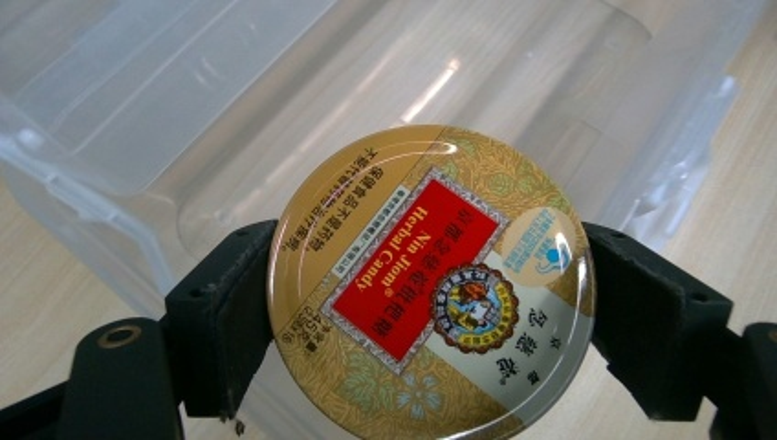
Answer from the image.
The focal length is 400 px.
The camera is 22 centimetres above the tabletop.
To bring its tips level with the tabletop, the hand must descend 11 centimetres.
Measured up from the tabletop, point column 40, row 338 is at 0 centimetres.
